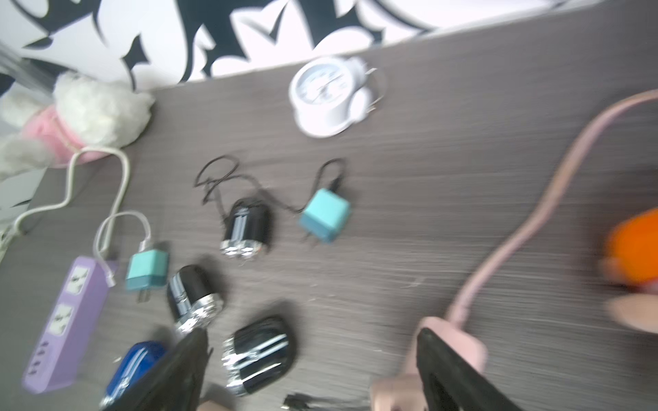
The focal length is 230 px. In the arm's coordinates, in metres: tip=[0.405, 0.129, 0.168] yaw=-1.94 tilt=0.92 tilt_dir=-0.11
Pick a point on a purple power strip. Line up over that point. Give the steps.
Purple power strip: at (56, 358)
Going straight down, the gripper lands at: (368, 324)
Error right in the picture ≈ -0.402 m
Error up in the picture ≈ -0.045 m
Picture right, in the arm's axes = (cos(yaw), sin(yaw)) = (cos(-1.94), sin(-1.94)) = (-0.361, -0.933)
Picture up, in the arm's axes = (-sin(yaw), cos(yaw)) = (0.933, -0.361)
Move = error right · picture right + error up · picture up = -0.402 · (-0.361, -0.933) + (-0.045) · (0.933, -0.361) = (0.103, 0.391) m
Target = tip + move = (0.405, 0.129) + (0.103, 0.391) = (0.508, 0.520) m
Distance to move = √(0.103² + 0.391²) = 0.404 m
Lined up before moving (within 0.02 m)? 0.404 ≥ 0.02, so no
